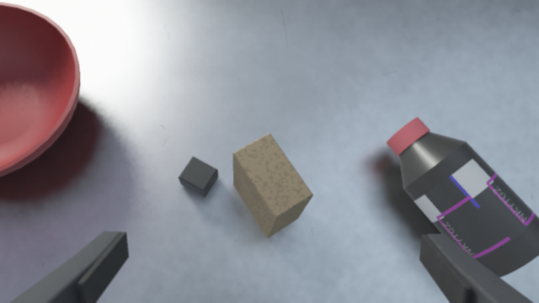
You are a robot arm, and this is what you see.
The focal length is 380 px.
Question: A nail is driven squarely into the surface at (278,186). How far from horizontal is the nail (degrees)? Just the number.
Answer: 90

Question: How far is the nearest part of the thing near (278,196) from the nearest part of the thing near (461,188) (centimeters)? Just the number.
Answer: 8

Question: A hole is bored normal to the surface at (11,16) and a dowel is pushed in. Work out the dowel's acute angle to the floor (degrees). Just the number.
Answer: 21

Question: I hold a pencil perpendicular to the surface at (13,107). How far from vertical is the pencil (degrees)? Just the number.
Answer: 0

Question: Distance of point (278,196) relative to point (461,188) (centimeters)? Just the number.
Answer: 12

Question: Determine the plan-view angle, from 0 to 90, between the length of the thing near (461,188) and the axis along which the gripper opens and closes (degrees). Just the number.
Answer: 54

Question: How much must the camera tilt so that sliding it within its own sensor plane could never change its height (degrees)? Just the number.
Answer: 24

